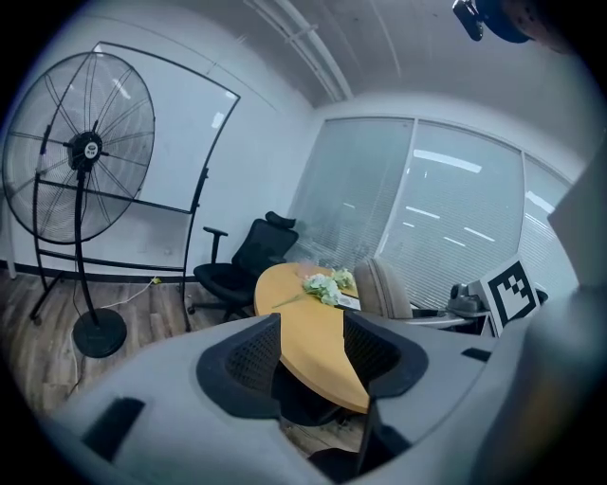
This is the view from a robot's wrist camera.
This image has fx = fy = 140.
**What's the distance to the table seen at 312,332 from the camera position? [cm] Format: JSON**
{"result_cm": 37.4}

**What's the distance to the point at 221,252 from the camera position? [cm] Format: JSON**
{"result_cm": 135.7}

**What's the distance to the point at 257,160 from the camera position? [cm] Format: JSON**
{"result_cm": 129.1}

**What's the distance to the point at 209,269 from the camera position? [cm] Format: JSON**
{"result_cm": 90.2}

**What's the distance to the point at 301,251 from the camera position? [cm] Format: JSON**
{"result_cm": 150.5}

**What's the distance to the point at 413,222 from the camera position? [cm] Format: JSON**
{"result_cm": 94.1}

